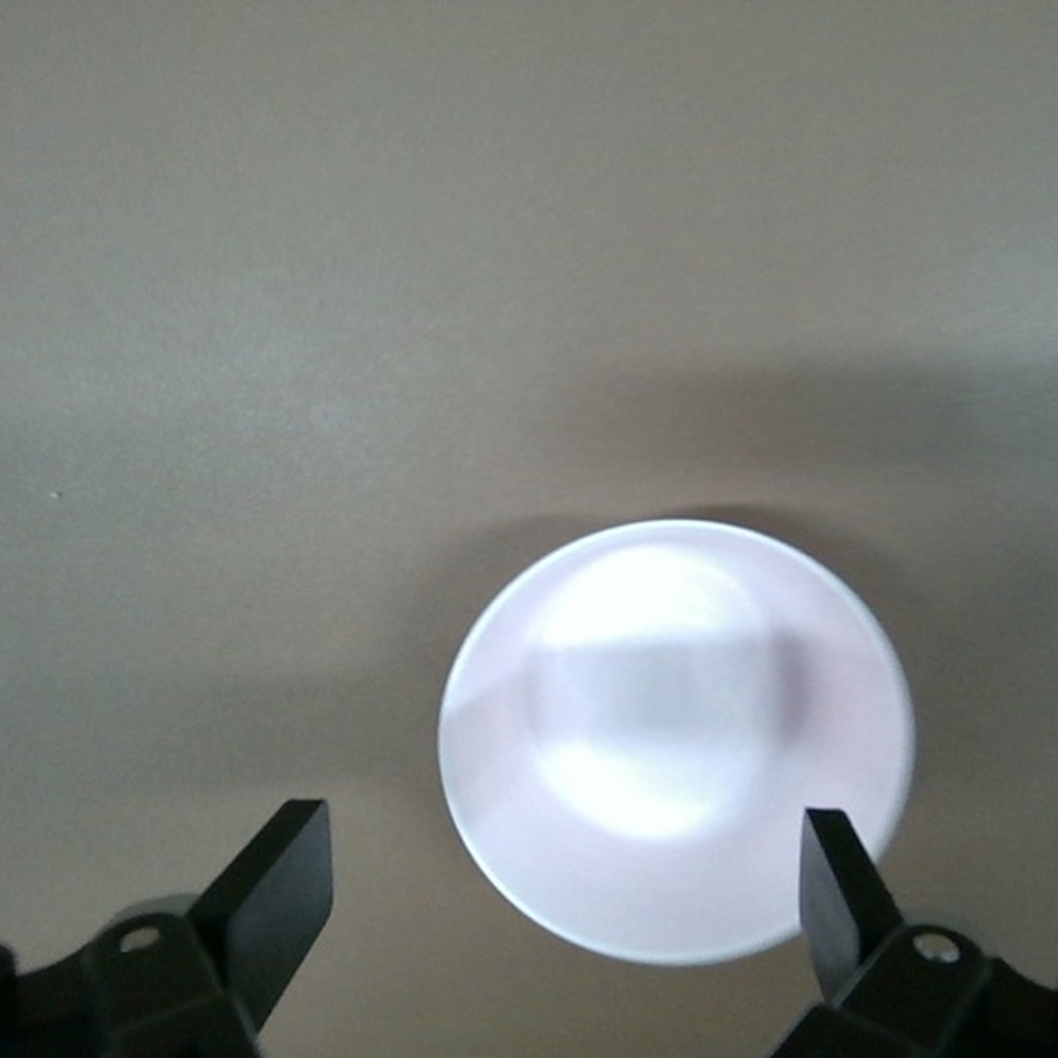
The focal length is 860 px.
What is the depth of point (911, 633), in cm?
25.8
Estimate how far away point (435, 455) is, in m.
0.248
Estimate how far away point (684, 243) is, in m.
0.240
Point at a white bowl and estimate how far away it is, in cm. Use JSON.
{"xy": [673, 684], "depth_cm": 24.8}
